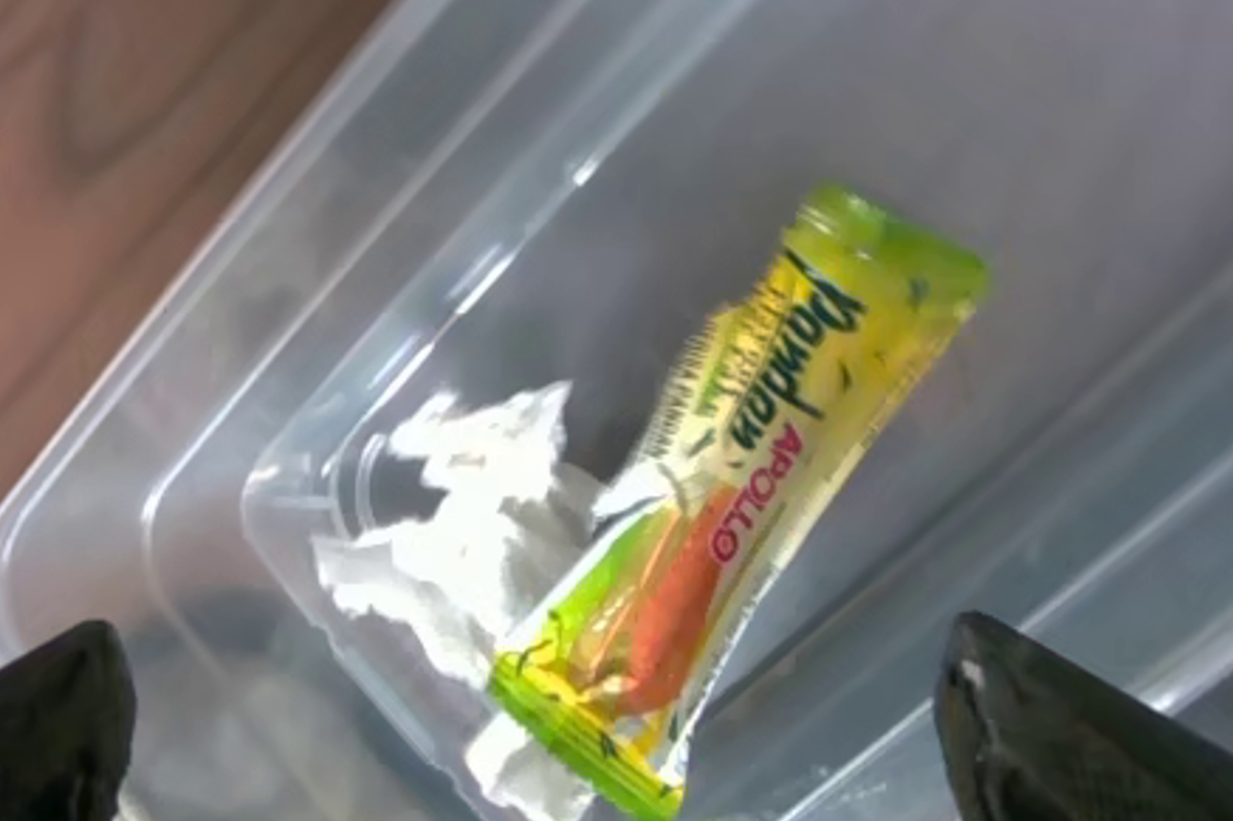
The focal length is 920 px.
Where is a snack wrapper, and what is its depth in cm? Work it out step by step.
Pixel: (802, 365)
Opposite edges: (568, 761), (890, 214)
Size in the image = sqrt((890 - 568)**2 + (761 - 214)**2) = 635 px
True size ~ 13.1 cm
Depth = focal length * true size / size in the image = 920 * 13.1 / 635 = 19.0 cm
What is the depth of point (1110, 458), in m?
0.19
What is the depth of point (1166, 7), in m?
0.19
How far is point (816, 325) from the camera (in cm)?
18.9
